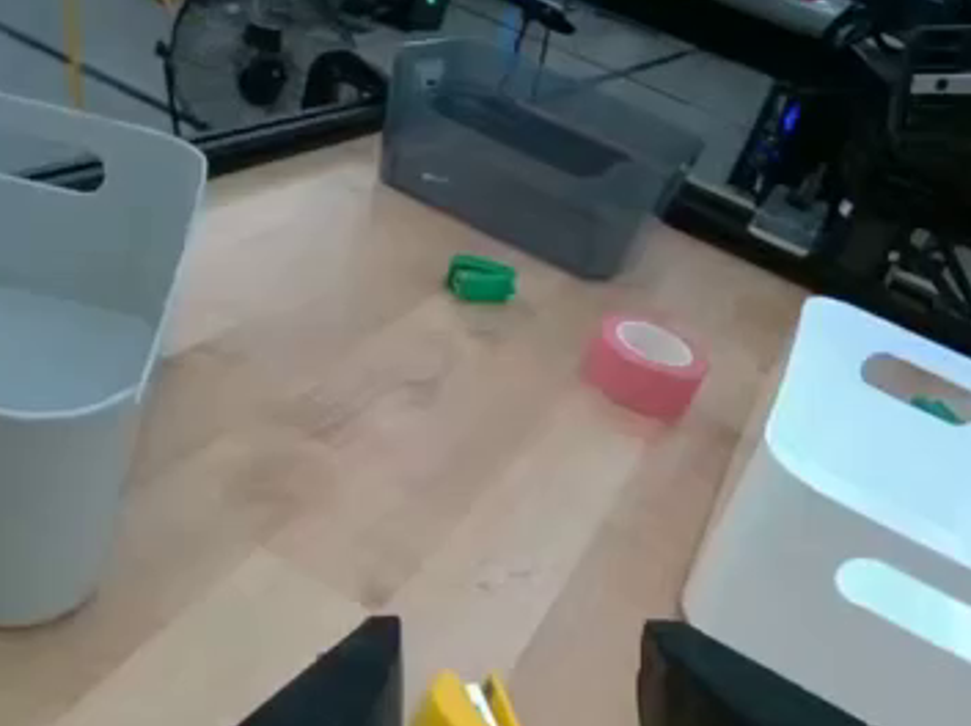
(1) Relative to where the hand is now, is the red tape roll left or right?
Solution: Right.
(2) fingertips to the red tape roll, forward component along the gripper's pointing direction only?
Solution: 34.6 cm.
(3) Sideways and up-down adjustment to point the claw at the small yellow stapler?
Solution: 0.1 cm to the left and 9.1 cm down.
